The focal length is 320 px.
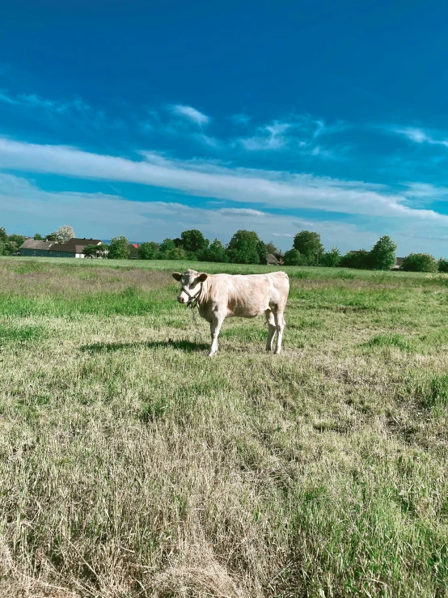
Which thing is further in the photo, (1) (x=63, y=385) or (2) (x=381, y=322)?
(2) (x=381, y=322)

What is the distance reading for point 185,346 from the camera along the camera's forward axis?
765 centimetres

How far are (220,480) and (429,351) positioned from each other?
7100mm

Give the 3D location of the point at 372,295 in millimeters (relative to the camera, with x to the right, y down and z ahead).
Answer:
(9375, -204, 20125)

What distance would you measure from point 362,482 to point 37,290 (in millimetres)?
15809

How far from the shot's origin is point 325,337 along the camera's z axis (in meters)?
9.45

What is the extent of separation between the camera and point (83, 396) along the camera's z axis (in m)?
4.71

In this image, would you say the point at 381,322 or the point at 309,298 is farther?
the point at 309,298

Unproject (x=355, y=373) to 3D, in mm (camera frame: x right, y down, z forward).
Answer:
(2475, 1401, 6000)

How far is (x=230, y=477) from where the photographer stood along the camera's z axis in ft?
9.19

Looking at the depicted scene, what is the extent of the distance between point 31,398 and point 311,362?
4.98m

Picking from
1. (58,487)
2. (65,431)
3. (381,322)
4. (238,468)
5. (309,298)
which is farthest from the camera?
(309,298)

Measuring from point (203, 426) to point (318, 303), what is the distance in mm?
13860

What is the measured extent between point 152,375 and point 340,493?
371 cm

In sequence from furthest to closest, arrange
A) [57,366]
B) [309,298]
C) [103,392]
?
[309,298]
[57,366]
[103,392]

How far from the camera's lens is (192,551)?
6.57 feet

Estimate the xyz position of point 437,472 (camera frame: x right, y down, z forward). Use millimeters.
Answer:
(2002, 1633, 2992)

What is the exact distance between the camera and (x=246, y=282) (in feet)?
25.2

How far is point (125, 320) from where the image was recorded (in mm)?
10781

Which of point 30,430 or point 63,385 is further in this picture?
point 63,385

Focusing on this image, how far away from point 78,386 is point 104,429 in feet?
4.69

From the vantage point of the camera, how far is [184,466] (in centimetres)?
293

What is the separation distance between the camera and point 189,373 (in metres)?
5.68
